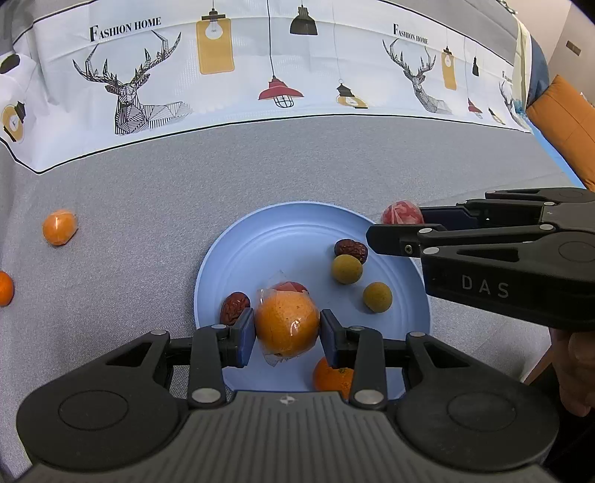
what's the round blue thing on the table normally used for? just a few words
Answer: serving or holding food
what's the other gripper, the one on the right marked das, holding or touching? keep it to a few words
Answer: a small reddish wrapped item
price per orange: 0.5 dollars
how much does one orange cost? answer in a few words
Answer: 0.5 dollars
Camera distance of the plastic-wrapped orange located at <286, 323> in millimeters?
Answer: around 130 mm
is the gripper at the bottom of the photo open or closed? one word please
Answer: open
